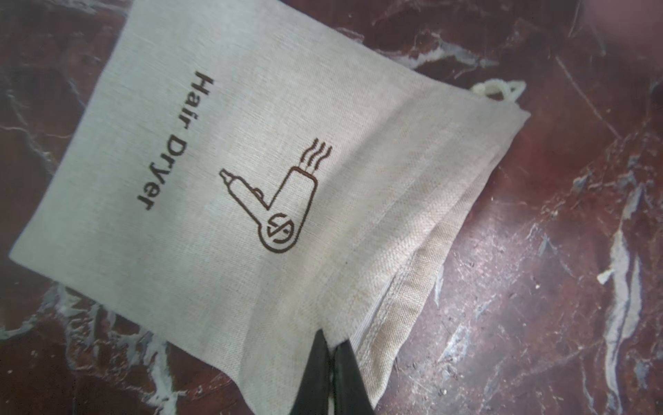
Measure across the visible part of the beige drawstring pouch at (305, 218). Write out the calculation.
Physical size ≈ 25.2 cm
Opposite edges: (86, 110), (433, 282)
Size in pixels = √((433 − 86)² + (282 − 110)²) = 387 px
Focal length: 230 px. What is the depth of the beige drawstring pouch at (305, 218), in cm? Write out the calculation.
Depth = focal length × physical size ÷ size in pixels = 230 × 25.2 ÷ 387 = 15.0 cm
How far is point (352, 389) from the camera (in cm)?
6.5
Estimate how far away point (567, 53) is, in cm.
14.2
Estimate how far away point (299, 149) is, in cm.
14.7
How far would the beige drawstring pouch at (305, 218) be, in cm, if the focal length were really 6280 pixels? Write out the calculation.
Depth = focal length × physical size ÷ size in pixels = 6280 × 25.2 ÷ 387 = 408.9 cm
